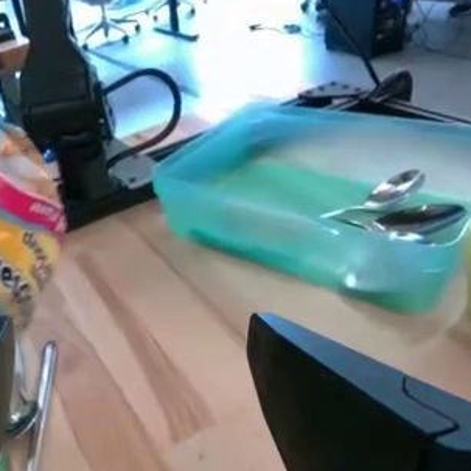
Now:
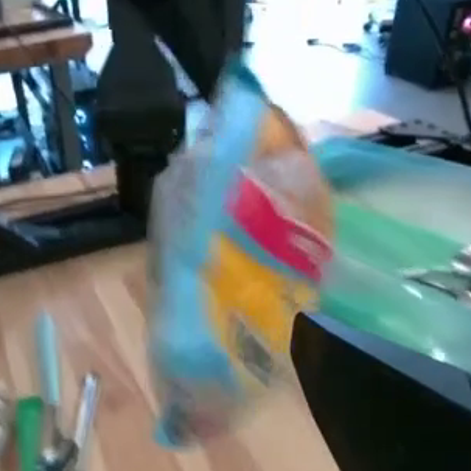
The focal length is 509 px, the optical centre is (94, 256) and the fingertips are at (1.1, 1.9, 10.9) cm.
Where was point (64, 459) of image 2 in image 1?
[29, 416]
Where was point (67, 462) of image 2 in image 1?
[32, 418]
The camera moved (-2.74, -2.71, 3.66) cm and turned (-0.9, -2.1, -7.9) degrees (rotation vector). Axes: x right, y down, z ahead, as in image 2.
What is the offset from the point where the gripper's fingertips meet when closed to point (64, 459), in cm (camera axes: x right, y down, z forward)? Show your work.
In image 1: (29, 416)
Lens distortion: small
Corrected for the turn = (29, 416) rotated by (0.9, 2.1, 7.9) degrees = (27, 397)
Shift in y = 397 − 459 = -62 px
Pixels from centre = 397 − 256 = 141 px
Depth = (focal length × move down − pixels from centre × move ahead) ÷ shift = (509 × (-2.71) − 141 × 3.66) ÷ (-62) = (-1379.39 − 516.06) ÷ (-62) = -1895.45 ÷ (-62) = 30.6 cm
Right of the camera = (x − centre x) × depth ÷ focal length = (64 − 94) × 30.6 ÷ 509 = -1.8 cm
Down from the camera = (y − centre y) × depth ÷ focal length = (459 − 256) × 30.6 ÷ 509 = 12.2 cm
Offset = (right, down, depth) − fingertips = (-1.8, 12.2, 30.6) − (1.1, 1.9, 10.9) = (-2.9, 10.3, 19.7) cm
Between the fingers? no
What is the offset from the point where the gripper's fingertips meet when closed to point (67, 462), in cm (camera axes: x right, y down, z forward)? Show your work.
In image 1: (32, 418)
Lens distortion: small
Corrected for the turn = (32, 418) rotated by (0.9, 2.1, 7.9) degrees = (30, 400)
Shift in y = 400 − 462 = -62 px
Pixels from centre = 400 − 256 = 144 px
Depth = (focal length × move down − pixels from centre × move ahead) ÷ shift = (509 × (-2.71) − 144 × 3.66) ÷ (-62) = (-1379.39 − 527.04) ÷ (-62) = -1906.43 ÷ (-62) = 30.7 cm
Right of the camera = (x − centre x) × depth ÷ focal length = (67 − 94) × 30.7 ÷ 509 = -1.6 cm
Down from the camera = (y − centre y) × depth ÷ focal length = (462 − 256) × 30.7 ÷ 509 = 12.4 cm
Offset = (right, down, depth) − fingertips = (-1.6, 12.4, 30.7) − (1.1, 1.9, 10.9) = (-2.7, 10.5, 19.8) cm
Between the fingers? no
